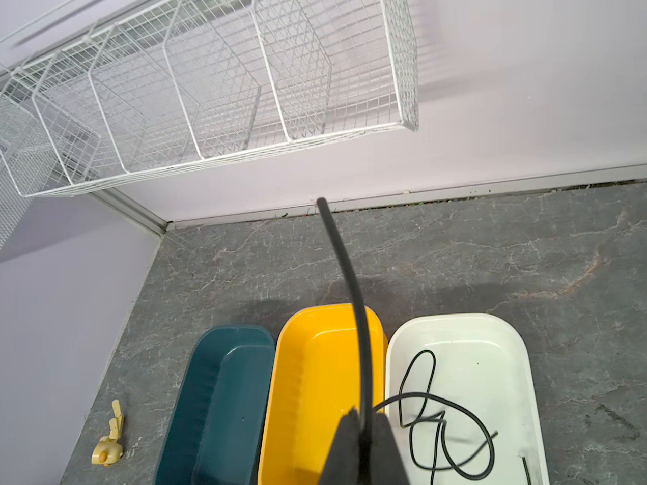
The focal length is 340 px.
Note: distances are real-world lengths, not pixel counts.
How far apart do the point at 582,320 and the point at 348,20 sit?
44.1 cm

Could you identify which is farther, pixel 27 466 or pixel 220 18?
pixel 27 466

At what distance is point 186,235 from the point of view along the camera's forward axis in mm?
851

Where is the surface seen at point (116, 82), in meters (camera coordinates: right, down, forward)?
(-0.296, -0.219, 0.532)

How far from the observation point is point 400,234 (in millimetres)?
572

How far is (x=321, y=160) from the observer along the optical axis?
0.60m

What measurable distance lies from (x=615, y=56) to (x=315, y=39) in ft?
1.13

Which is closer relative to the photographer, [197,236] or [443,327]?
[443,327]

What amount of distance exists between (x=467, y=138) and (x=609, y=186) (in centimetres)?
21.5

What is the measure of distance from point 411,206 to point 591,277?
11.07 inches

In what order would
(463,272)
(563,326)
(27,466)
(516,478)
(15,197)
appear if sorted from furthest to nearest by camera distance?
(27,466), (15,197), (463,272), (563,326), (516,478)

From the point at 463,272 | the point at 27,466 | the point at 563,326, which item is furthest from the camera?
the point at 27,466

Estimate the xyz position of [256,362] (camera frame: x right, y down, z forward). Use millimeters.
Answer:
(-106, 187, 590)

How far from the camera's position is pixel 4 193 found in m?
0.56

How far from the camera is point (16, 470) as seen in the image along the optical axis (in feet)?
2.24

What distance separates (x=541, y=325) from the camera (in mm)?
413

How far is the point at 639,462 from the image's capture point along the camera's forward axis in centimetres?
32.0

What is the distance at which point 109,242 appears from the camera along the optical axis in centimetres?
84.8

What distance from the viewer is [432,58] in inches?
16.02

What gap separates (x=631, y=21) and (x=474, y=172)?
25.5cm

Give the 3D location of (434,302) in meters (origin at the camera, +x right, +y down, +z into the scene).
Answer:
(0.167, 0.083, 0.493)

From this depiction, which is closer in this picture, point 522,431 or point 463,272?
point 522,431

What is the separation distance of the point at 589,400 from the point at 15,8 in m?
0.83
